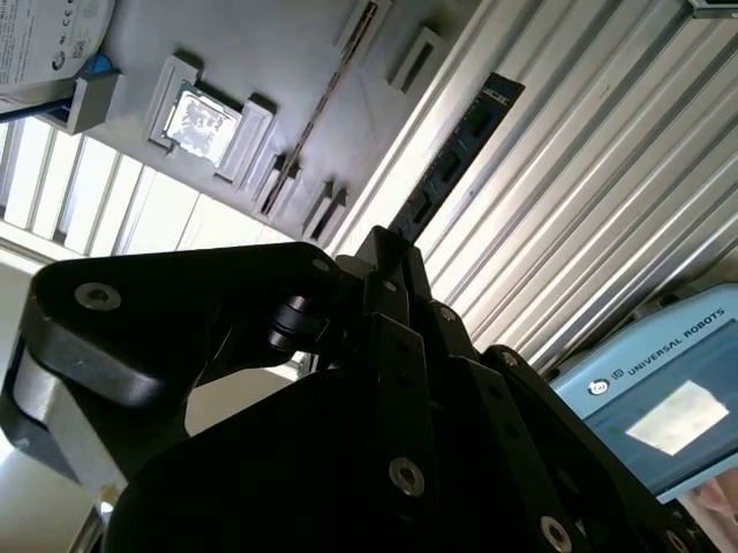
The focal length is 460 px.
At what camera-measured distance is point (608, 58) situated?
27.5cm

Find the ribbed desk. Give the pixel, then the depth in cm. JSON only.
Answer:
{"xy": [601, 172], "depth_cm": 31.1}

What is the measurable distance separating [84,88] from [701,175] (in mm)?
389

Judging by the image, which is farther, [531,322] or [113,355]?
[531,322]

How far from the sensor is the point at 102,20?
0.238 metres

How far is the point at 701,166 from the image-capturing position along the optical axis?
1.022 feet

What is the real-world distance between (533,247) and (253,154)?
0.209 meters

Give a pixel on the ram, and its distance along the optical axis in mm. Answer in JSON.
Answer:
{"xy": [457, 145], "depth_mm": 143}

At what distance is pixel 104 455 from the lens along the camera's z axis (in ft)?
0.207

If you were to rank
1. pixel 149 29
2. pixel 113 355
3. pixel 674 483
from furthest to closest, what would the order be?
pixel 674 483
pixel 149 29
pixel 113 355

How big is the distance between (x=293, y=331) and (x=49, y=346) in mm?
49

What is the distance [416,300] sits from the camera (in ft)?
0.412

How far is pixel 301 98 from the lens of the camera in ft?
0.902

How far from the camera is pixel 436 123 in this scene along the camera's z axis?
11.47 inches

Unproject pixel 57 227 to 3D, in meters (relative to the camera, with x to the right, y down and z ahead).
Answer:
(-0.220, -0.034, 0.320)

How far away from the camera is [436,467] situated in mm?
67

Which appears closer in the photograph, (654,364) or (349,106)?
(349,106)

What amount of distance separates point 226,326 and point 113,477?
0.118 ft

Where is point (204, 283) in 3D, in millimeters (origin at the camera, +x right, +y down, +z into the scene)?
(-31, 2, 86)
